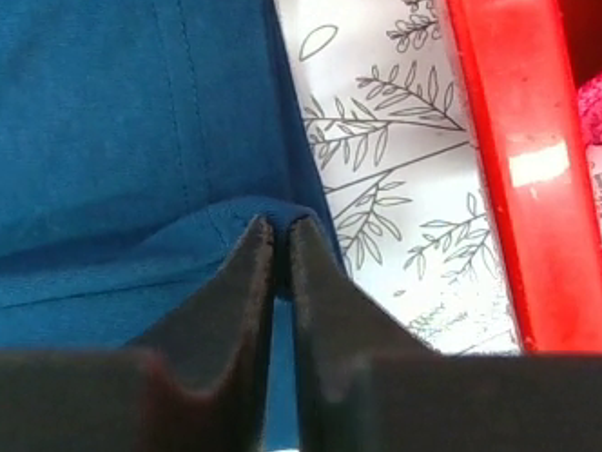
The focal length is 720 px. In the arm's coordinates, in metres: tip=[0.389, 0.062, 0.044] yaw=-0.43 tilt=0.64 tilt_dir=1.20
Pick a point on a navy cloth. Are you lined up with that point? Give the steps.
Navy cloth: pixel (4, 118)
Where the gripper would land if lowered straight down: (288, 190)
Error right in the picture ≈ -0.071 m
Error up in the picture ≈ 0.017 m
Picture right, in the arm's axes = (cos(yaw), sin(yaw)) = (cos(-0.43), sin(-0.43)) = (0.909, -0.417)
Picture up, in the arm's axes = (-sin(yaw), cos(yaw)) = (0.417, 0.909)
Move = error right · picture right + error up · picture up = -0.071 · (0.909, -0.417) + 0.017 · (0.417, 0.909) = (-0.057, 0.045) m
Target = tip + move = (0.389, 0.062) + (-0.057, 0.045) = (0.332, 0.107) m
Length of the move = √((-0.057)² + 0.045²) = 0.073 m
Lined up (within 0.02 m)? 0.073 ≥ 0.02, so no
